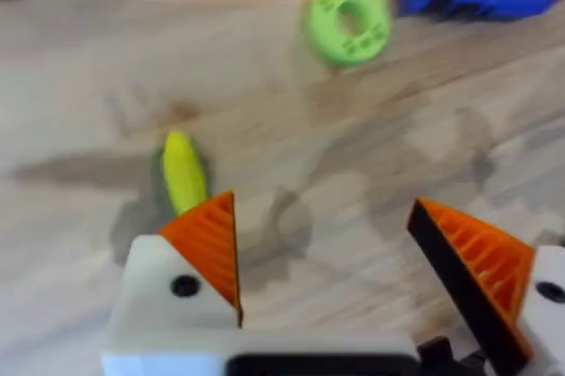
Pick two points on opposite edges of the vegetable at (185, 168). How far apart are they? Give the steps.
Physical span ≈ 3.4 cm
Edges: (163, 175), (201, 164)
Span in the image = √((201 − 163)² + (175 − 164)²) = 40 px
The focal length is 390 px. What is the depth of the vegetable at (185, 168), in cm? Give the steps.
Distance from the camera = focal length × physical span ÷ span in the image = 390 × 3.4 ÷ 40 = 33.1 cm
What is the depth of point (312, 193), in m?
0.396
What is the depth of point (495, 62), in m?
0.475
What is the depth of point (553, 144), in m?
0.499
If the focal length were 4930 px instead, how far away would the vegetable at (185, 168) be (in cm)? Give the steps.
Distance from the camera = focal length × physical span ÷ span in the image = 4930 × 3.4 ÷ 40 = 419.1 cm
